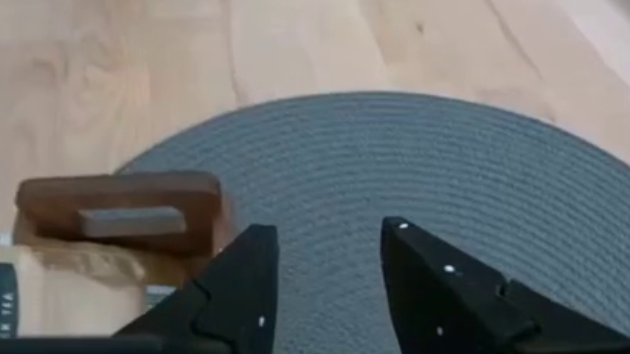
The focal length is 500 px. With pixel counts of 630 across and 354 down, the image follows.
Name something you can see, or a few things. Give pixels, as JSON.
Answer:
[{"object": "pale tea bag", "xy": [52, 287]}]

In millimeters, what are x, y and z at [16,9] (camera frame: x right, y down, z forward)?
(-189, -105, 299)

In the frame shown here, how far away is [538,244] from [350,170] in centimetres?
9.4

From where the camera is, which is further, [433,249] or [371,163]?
[371,163]

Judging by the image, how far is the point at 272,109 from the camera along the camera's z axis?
0.272m

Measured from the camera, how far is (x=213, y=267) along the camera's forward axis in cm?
8.0

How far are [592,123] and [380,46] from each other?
0.416 ft

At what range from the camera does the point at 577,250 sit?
24.1 cm

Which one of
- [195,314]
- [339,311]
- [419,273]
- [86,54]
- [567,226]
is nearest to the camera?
[195,314]

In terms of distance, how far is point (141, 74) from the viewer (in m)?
0.279

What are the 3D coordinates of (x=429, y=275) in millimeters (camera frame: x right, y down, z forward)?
(18, 16, 83)

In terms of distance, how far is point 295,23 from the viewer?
31.4 cm

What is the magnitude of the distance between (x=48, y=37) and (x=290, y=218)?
18.9cm

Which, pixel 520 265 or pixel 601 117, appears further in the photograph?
pixel 601 117

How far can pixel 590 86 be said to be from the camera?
0.304 metres

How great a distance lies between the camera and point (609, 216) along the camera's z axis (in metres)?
0.253

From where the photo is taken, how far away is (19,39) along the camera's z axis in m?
0.286

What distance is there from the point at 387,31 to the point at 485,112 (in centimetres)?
8.2
